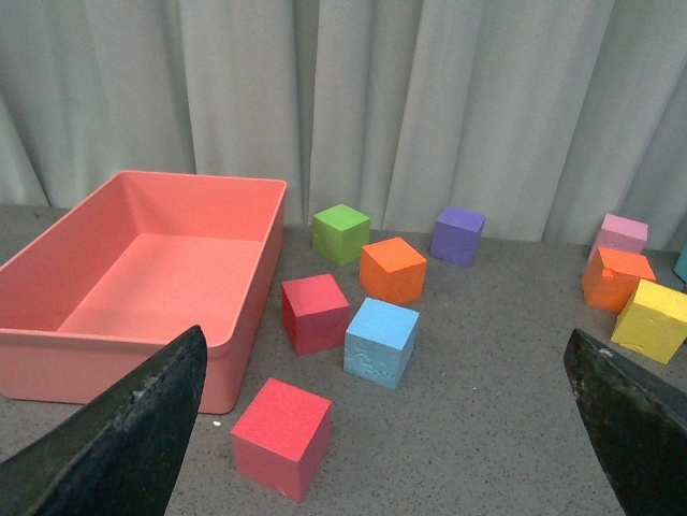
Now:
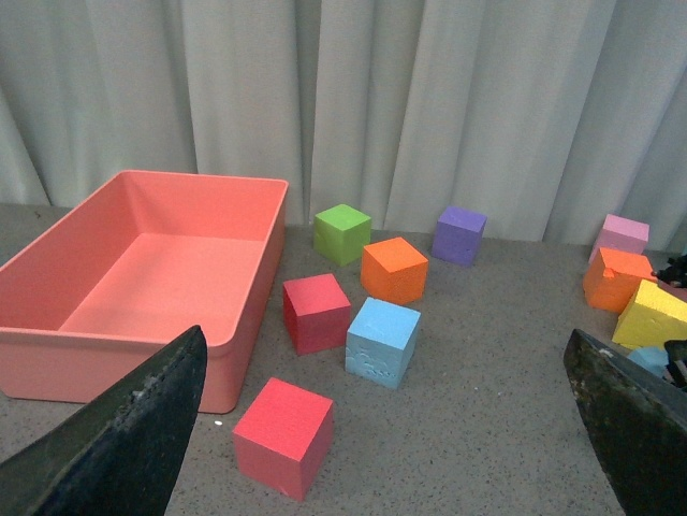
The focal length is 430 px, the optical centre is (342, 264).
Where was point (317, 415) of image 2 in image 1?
[315, 415]
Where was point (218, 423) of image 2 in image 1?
[216, 423]
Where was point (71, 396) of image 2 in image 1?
[70, 397]
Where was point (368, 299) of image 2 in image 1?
[367, 299]
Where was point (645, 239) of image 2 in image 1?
[644, 238]
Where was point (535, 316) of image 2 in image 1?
[533, 316]
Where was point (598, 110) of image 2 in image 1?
[597, 109]
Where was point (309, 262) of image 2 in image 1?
[308, 263]
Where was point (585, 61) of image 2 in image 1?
[583, 61]
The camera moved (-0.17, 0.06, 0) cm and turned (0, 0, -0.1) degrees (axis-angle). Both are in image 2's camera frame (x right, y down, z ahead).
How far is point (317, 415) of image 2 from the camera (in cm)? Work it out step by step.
In image 1: (315, 415)
Lens distortion: small
Corrected for the turn = (315, 415) rotated by (0, 0, 0.1) degrees = (315, 415)
Shift in x = 315 - 317 = -2 px, too small to triangulate
Depth by eye ≈ 34.3 cm
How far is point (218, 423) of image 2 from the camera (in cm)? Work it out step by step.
In image 1: (216, 423)
Lens distortion: small
Corrected for the turn = (216, 423) rotated by (0, 0, 0.1) degrees = (216, 423)
Shift in x = 216 - 218 = -2 px, too small to triangulate
Depth by eye ≈ 39.7 cm
